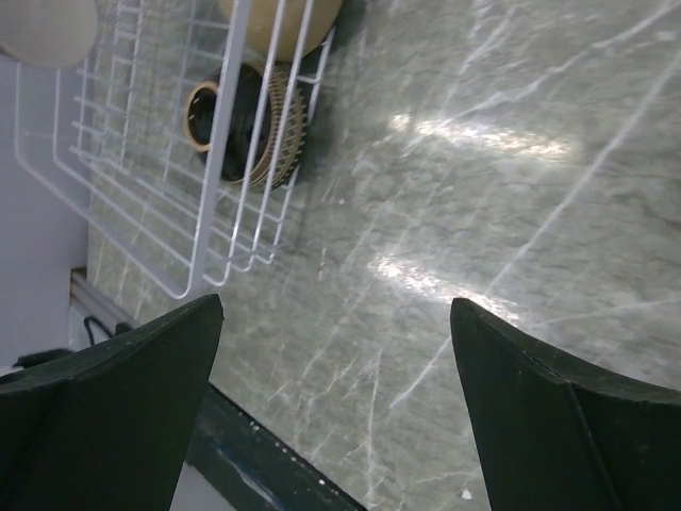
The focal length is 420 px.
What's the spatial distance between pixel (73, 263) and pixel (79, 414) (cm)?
About 80cm apart.
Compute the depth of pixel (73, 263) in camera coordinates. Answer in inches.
The depth is 29in.
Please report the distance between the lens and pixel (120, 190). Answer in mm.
603mm or so.
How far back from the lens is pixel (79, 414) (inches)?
Estimated at 3in.
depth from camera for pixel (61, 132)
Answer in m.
Its depth is about 0.66m.
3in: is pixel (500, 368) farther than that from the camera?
yes
